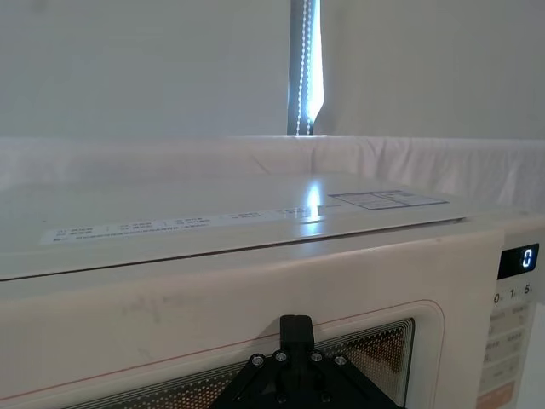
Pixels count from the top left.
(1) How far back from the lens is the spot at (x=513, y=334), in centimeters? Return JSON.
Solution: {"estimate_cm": 28.2}
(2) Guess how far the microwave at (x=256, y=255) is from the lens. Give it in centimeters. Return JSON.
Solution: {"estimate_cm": 18.1}
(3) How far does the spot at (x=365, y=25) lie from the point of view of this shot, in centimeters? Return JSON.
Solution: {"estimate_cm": 77.3}
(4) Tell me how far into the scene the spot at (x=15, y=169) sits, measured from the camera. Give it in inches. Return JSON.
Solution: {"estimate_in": 15.5}
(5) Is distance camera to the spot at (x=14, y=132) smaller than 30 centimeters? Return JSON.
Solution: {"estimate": false}
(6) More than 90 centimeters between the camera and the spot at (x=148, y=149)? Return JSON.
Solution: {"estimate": false}
